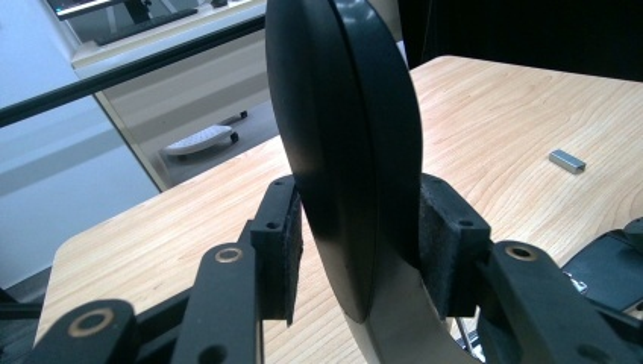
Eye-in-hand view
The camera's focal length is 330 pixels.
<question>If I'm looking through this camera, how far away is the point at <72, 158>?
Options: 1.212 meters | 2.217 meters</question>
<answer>1.212 meters</answer>
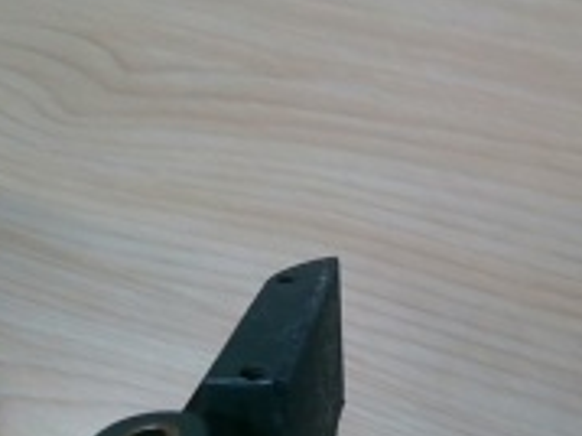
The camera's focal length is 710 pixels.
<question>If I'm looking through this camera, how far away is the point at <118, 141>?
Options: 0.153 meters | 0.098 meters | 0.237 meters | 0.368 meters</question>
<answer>0.237 meters</answer>
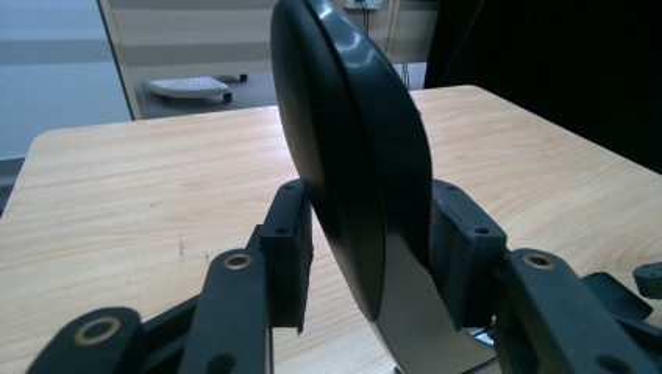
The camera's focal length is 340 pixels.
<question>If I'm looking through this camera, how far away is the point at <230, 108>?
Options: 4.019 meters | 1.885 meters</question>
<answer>1.885 meters</answer>
